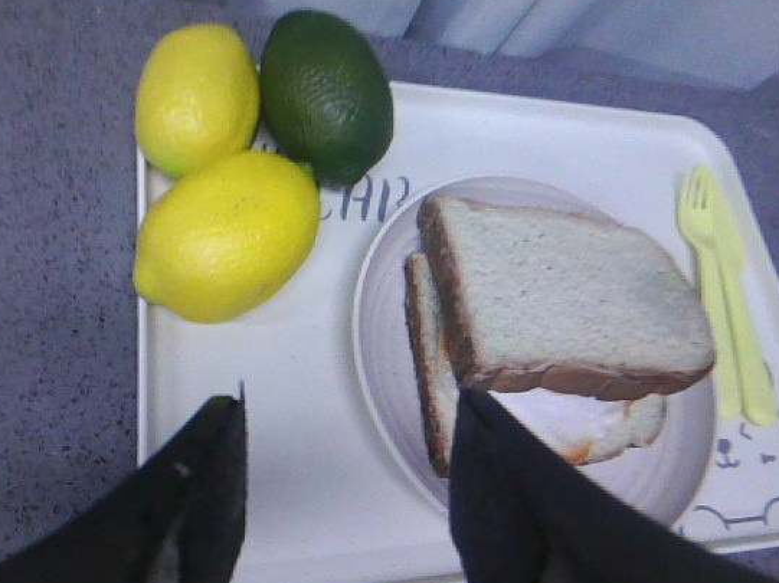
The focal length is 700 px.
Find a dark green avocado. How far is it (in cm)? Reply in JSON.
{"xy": [326, 97], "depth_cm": 32.6}
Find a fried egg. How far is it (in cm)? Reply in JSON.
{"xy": [599, 423], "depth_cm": 34.9}
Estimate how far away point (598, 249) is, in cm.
37.1
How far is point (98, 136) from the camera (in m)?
0.354
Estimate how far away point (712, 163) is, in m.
0.491
